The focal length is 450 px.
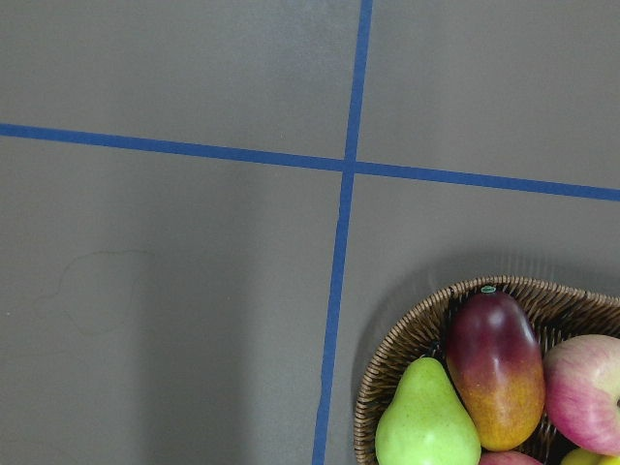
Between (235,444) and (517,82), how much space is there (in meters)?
0.390

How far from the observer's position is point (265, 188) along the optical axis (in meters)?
0.379

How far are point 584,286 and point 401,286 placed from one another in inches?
6.25

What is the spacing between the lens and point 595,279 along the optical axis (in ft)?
1.261

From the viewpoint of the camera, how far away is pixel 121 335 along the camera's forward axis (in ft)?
1.224

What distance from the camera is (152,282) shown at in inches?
14.75

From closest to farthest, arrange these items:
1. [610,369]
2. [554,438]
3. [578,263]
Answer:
[610,369] → [554,438] → [578,263]

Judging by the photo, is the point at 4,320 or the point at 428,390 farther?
the point at 4,320

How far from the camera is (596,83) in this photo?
38.7cm

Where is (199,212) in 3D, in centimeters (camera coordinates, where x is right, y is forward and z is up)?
(-9.4, 37.7, 1.6)

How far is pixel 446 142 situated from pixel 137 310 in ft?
0.976

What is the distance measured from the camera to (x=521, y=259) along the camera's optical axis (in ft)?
1.257

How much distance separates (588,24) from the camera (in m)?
0.388

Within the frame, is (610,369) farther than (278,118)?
No

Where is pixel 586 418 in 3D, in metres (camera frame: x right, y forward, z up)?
(0.190, 0.305, -0.129)

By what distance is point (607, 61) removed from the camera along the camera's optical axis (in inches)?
15.26

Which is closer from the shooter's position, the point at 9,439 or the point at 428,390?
the point at 428,390

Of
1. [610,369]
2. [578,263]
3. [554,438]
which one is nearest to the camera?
[610,369]

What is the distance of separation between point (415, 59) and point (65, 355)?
0.386m

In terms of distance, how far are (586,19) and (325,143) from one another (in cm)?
25.3

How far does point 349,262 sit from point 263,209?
85mm

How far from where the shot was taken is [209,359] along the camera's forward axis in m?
0.374

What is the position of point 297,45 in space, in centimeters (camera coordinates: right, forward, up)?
(-1.1, 38.2, 15.9)
